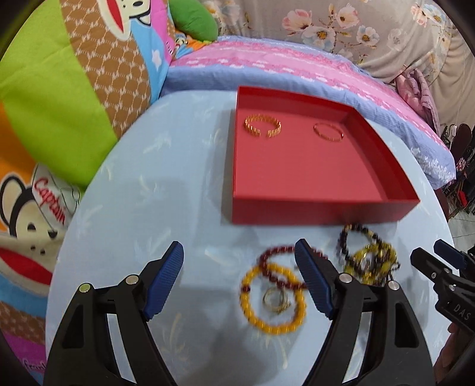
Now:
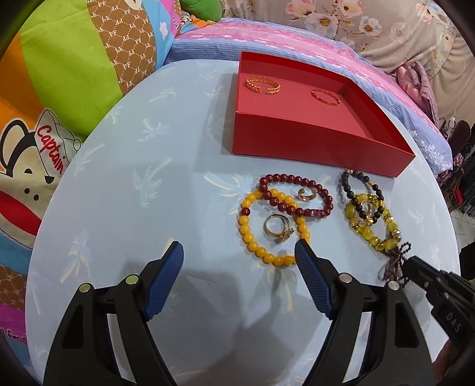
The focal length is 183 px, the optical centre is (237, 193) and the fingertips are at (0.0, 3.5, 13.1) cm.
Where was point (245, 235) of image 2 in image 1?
[246, 311]
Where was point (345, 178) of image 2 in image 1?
[344, 238]
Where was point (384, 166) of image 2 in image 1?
[386, 215]
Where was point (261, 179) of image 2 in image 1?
[260, 256]
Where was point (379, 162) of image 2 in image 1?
[382, 214]
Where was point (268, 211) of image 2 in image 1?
[268, 285]
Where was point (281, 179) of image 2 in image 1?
[281, 251]
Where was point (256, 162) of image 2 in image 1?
[256, 232]
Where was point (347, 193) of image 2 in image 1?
[345, 256]
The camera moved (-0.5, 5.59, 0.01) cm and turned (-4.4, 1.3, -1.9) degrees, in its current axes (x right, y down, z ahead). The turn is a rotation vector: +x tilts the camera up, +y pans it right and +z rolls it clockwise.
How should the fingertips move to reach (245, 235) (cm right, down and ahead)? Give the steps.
Same point in image 1: (246, 311)
Lens distortion: too large to triangulate
Depth ≈ 13.5 cm
Right of the camera = (x − centre x) × depth / focal length = (245 − 237) × 13.5 / 183 = 0.6 cm
Down from the camera = (y − centre y) × depth / focal length = (235 − 193) × 13.5 / 183 = 3.1 cm
From the fingertips = (right, down, depth) − fingertips = (0.6, 3.1, 13.5) − (0.0, 3.5, 13.1) = (0.6, -0.4, 0.4) cm
Would closing now pinch that exact spot? maybe
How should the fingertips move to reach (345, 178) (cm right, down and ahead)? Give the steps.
Same point in image 1: (344, 238)
Lens distortion: too large to triangulate
Depth ≈ 17.1 cm
Right of the camera ≈ 11.6 cm
Down from the camera ≈ -1.6 cm
From the fingertips = (right, down, depth) − fingertips = (11.6, -1.6, 17.1) − (0.0, 3.5, 13.1) = (11.6, -5.1, 4.0) cm
Would closing now pinch that exact spot? no
